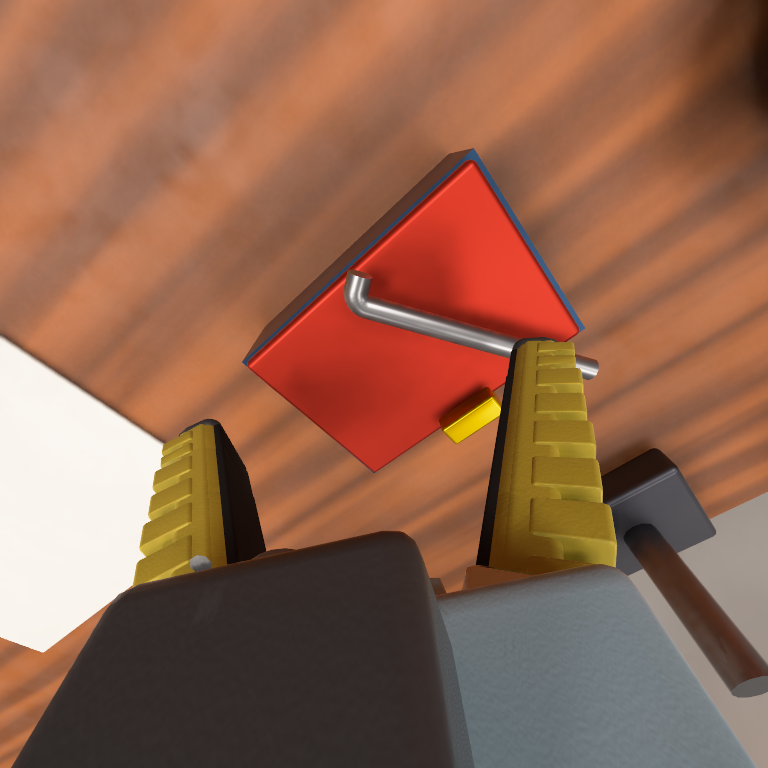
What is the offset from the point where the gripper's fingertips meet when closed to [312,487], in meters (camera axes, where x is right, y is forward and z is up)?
(-0.051, 0.156, -0.072)

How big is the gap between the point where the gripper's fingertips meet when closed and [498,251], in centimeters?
8.8

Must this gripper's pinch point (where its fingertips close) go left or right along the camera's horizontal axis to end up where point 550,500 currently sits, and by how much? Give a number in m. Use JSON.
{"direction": "right", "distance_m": 0.036}

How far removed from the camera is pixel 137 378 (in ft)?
0.80

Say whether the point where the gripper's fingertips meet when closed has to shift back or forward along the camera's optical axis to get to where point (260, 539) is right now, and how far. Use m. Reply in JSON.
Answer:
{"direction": "back", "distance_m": 0.030}

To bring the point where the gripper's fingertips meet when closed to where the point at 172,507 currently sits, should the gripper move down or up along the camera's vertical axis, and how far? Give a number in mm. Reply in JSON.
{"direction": "down", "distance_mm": 22}

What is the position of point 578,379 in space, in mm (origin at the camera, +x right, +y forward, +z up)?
(52, 100, 1)

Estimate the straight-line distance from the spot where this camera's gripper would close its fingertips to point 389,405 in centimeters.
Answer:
5.5

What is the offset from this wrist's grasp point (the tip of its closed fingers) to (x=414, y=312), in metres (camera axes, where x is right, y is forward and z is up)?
(0.018, 0.012, 0.040)

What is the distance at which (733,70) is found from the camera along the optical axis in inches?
7.08

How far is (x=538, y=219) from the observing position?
20.9 cm

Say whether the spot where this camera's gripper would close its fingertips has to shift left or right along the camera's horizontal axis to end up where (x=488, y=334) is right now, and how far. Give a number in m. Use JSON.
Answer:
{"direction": "right", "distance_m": 0.050}

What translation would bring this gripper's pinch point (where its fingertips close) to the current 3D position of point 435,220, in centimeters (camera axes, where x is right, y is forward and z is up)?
(2.6, 1.1, 7.7)

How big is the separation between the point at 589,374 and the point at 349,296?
0.11m

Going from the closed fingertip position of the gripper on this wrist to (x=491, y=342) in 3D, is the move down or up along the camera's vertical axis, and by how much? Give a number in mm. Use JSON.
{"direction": "up", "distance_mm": 28}

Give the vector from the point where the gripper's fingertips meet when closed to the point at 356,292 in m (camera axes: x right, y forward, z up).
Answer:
(-0.005, 0.004, 0.046)

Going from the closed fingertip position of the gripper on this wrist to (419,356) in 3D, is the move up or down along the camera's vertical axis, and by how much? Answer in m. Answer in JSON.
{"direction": "up", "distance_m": 0.024}

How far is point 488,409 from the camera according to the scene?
188 millimetres
